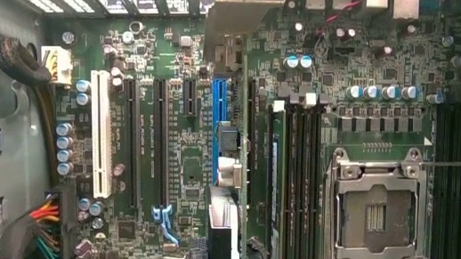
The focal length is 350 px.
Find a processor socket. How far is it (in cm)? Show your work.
Pixel: (374, 200)
Edge pixels: (323, 213), (424, 216)
Apparent size = √((424 - 323)² + (216 - 213)²) = 101 px
True size ≈ 7.7 cm
Depth = focal length · true size / apparent size = 350 · 7.7 / 101 = 26.7 cm
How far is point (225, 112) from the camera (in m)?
0.24
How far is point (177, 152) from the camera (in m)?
0.25
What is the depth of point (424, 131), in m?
0.26
